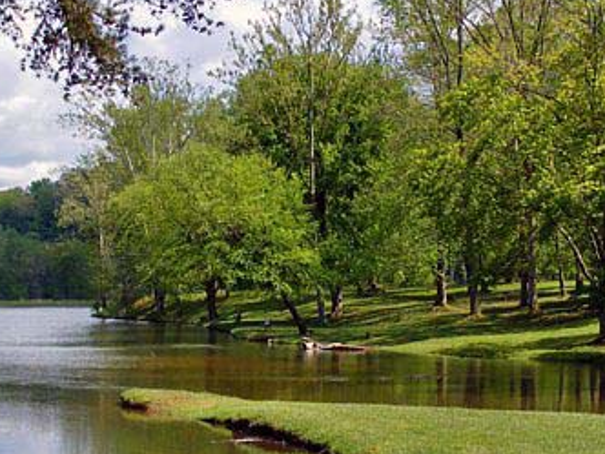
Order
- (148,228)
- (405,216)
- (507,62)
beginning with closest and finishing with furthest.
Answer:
(507,62), (405,216), (148,228)

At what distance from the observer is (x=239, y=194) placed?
52970 mm

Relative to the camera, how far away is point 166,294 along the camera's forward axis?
253ft

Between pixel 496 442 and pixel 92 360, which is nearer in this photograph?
pixel 496 442

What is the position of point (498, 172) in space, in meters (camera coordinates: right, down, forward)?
(8.10, -2.25, 42.62)

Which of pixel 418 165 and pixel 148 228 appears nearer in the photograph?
pixel 418 165

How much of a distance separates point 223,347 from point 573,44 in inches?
787

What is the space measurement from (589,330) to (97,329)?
117 ft

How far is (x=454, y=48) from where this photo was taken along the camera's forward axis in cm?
5080

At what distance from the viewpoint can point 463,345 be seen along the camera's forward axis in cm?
4118

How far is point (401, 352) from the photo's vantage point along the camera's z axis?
1635 inches

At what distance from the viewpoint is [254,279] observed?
5189cm

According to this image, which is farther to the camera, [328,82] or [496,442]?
[328,82]

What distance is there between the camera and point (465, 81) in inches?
1888

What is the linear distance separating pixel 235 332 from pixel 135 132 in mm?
24673

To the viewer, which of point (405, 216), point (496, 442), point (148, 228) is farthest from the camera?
point (148, 228)

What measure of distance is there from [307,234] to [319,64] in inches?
370

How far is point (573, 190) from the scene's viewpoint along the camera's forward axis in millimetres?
37046

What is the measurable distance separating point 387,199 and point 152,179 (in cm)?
2002

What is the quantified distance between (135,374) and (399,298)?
94.6 feet

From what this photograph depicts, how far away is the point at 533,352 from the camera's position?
125 feet

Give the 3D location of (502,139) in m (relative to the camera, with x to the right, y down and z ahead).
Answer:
(8.18, -3.58, 42.30)

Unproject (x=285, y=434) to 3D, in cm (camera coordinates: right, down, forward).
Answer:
(-34, 406, 2004)
